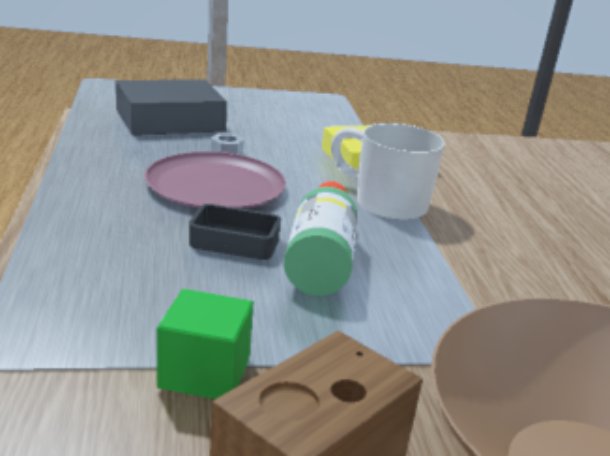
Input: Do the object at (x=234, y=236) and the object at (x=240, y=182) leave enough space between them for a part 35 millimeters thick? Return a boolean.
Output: False
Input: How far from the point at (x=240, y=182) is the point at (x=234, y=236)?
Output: Roughly 155 millimeters.
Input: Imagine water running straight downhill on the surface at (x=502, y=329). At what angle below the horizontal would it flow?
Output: Roughly 52 deg.
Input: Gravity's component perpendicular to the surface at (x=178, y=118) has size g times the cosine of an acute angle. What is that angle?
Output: Roughly 90 deg.
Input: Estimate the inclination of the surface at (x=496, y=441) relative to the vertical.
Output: Roughly 51 deg.
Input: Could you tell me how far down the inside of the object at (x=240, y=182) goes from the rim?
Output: Roughly 8 millimeters.
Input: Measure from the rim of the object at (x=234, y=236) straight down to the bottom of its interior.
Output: Roughly 17 millimeters.
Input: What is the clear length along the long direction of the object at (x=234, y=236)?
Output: Roughly 67 millimeters.
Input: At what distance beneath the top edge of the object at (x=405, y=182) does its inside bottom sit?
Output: Roughly 64 millimeters.
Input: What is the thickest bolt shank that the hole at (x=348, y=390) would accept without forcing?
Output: Roughly 19 millimeters.
